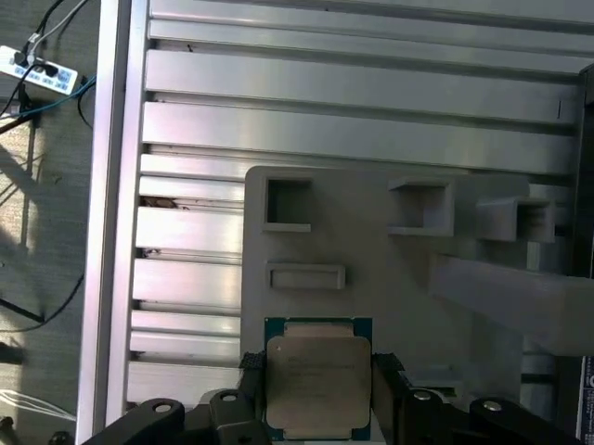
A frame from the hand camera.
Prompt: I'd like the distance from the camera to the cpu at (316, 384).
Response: The cpu at (316, 384) has a depth from the camera of 14.4 centimetres.

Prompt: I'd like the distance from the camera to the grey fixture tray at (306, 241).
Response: The grey fixture tray at (306, 241) has a depth from the camera of 27.4 centimetres.

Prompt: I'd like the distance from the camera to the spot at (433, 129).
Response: The spot at (433, 129) has a depth from the camera of 28.2 centimetres.

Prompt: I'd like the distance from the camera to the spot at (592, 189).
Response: The spot at (592, 189) has a depth from the camera of 26.6 centimetres.

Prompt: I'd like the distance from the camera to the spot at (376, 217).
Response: The spot at (376, 217) has a depth from the camera of 27.5 centimetres.

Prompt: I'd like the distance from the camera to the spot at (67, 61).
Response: The spot at (67, 61) has a depth from the camera of 107.0 centimetres.

